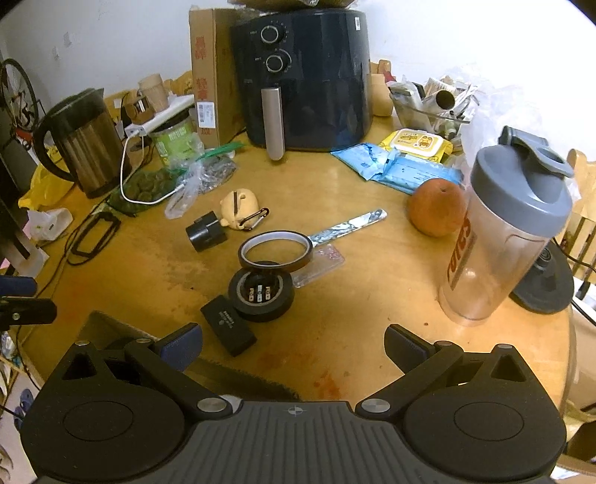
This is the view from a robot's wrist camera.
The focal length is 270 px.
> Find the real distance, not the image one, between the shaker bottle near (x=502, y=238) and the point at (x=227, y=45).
~54.8 cm
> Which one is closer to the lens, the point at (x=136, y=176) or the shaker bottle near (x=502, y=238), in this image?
the shaker bottle near (x=502, y=238)
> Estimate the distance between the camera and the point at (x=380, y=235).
~35.7 cm
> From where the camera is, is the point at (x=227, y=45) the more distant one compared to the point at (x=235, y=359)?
yes
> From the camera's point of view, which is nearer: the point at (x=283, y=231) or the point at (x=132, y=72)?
the point at (x=283, y=231)
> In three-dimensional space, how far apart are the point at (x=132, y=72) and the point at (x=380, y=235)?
~125.7 cm
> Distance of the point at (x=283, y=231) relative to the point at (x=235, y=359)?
~17.8 cm
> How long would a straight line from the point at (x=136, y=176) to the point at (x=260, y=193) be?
~25.2 cm
